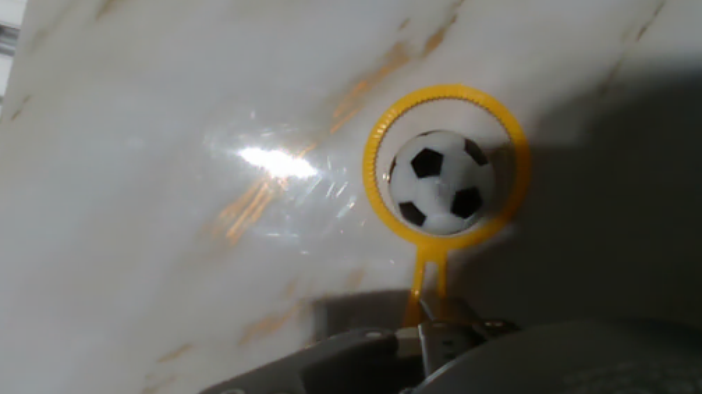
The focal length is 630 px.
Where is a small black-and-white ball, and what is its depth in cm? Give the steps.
Location: (440, 169)
Endpoints: (394, 159), (485, 204)
Size in the image = sqrt((485 - 394)^2 + (204 - 159)^2) = 102 px
Physical size: about 3.2 cm
Depth = focal length * physical size / size in the image = 630 * 3.2 / 102 = 19.8 cm
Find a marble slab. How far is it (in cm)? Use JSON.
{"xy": [213, 22], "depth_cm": 23.5}
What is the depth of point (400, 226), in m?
0.231
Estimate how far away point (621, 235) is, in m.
0.229
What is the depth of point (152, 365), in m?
0.234
